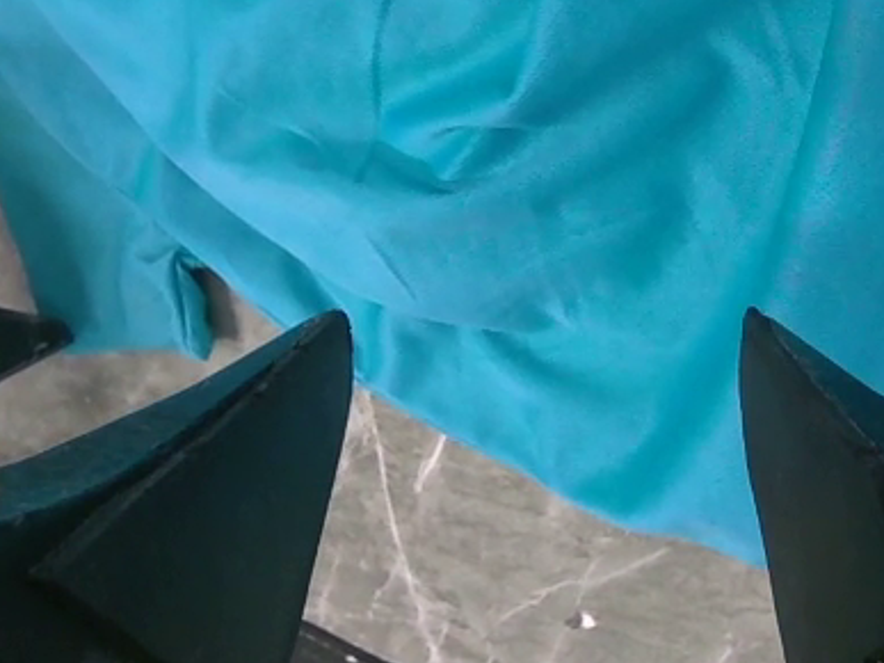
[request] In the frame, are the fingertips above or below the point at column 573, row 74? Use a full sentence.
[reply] The fingertips appear below the point at column 573, row 74 in the frame.
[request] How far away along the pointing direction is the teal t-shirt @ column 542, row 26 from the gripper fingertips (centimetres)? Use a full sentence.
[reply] Depth-wise, along the approach, the teal t-shirt lies in front of the fingers by 9.2 centimeters.
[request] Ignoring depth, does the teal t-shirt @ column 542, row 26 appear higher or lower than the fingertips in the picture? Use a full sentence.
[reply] The teal t-shirt @ column 542, row 26 is higher in the picture.
